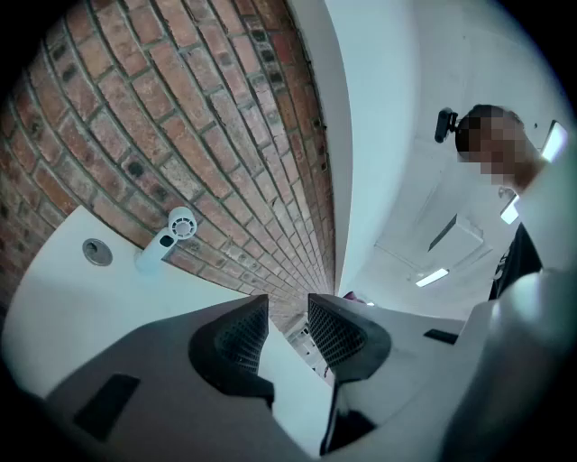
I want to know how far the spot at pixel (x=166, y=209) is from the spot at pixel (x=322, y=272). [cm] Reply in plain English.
They're about 144.0 centimeters apart.

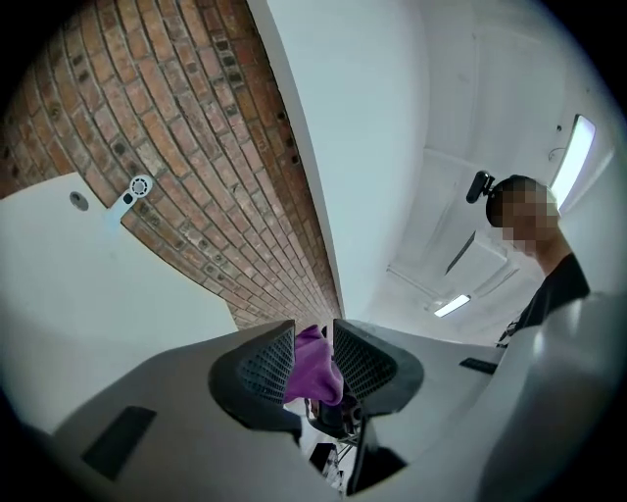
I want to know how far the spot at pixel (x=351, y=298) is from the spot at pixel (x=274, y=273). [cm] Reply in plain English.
They're about 141.3 centimeters apart.

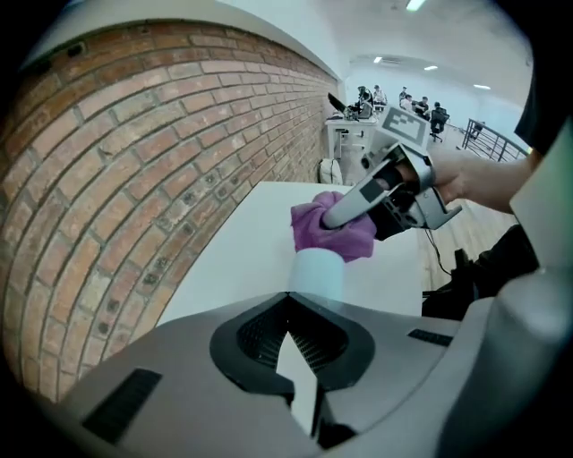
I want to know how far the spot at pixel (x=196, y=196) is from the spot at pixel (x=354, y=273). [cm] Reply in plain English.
They're about 48.2 centimeters apart.

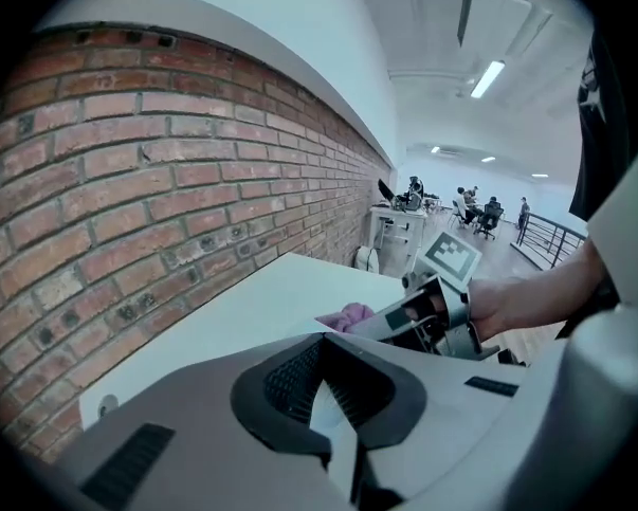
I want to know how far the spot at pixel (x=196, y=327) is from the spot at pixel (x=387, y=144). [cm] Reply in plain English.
They're about 240.4 centimeters apart.

